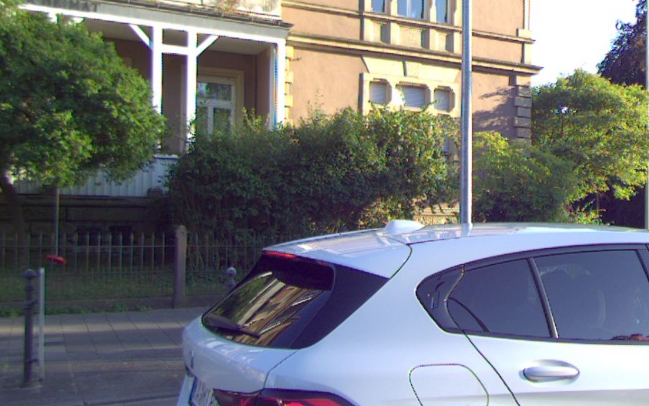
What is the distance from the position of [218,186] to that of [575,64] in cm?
1207

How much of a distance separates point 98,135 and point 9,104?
1.46m

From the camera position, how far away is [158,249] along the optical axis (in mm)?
17157

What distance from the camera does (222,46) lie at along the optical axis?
65.1ft

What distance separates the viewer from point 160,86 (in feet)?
63.6

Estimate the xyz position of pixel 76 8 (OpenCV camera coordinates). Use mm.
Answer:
(-4889, -3809, 16980)

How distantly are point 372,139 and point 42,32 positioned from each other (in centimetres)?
618

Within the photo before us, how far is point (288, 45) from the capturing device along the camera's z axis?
19059mm

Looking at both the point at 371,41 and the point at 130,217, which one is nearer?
the point at 130,217

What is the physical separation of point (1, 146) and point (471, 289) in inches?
463

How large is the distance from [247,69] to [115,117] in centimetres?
763

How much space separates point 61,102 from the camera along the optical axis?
42.3 ft

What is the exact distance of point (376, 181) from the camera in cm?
1564

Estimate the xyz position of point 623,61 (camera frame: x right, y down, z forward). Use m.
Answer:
(25.39, -11.75, 61.33)

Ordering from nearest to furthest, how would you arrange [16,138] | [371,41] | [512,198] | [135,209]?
[16,138], [512,198], [135,209], [371,41]

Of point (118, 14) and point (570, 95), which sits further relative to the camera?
point (570, 95)

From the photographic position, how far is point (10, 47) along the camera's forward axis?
45.2ft

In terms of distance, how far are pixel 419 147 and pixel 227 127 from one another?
13.1 feet

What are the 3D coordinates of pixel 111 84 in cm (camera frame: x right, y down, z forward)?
(-312, -173, 1251)

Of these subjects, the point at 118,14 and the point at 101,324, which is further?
the point at 118,14

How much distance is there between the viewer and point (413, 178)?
52.7 feet

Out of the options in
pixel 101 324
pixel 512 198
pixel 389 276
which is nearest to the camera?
pixel 389 276

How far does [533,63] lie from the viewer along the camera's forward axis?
2097cm
